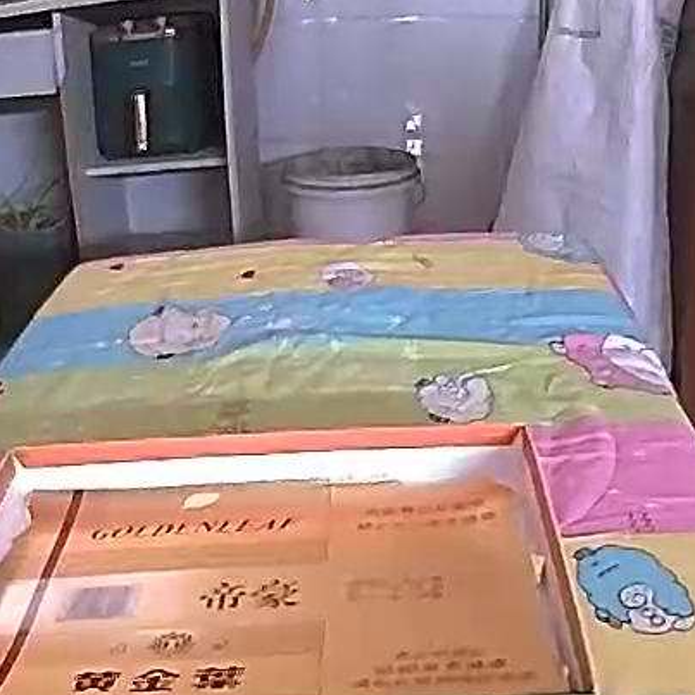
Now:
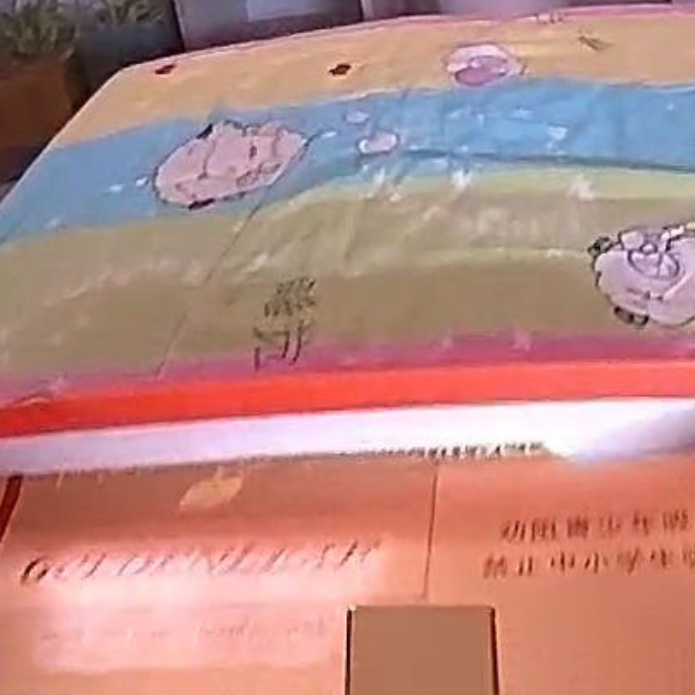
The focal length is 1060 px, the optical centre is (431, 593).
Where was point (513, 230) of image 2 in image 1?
[367, 375]
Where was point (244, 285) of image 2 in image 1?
[202, 403]
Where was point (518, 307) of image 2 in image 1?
[371, 415]
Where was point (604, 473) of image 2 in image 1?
[421, 488]
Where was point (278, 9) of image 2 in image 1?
[159, 224]
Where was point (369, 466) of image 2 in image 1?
[292, 486]
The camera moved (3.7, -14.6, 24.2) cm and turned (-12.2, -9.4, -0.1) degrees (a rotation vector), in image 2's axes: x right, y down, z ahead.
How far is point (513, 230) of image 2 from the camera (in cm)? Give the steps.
Match in image 1: (367, 375)
Lens distortion: too large to triangulate
Depth ≈ 42.6 cm
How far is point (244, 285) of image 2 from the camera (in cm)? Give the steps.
Match in image 1: (202, 403)
Lens distortion: too large to triangulate
Depth ≈ 42.3 cm
